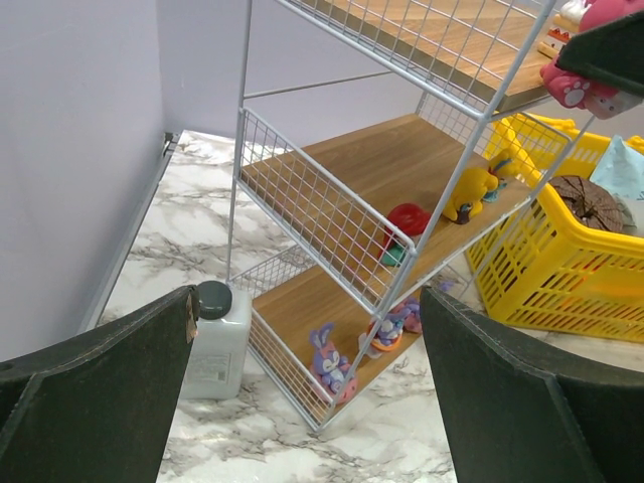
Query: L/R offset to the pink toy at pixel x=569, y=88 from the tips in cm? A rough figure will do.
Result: 13 cm to the right
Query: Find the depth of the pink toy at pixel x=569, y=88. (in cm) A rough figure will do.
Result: 19 cm
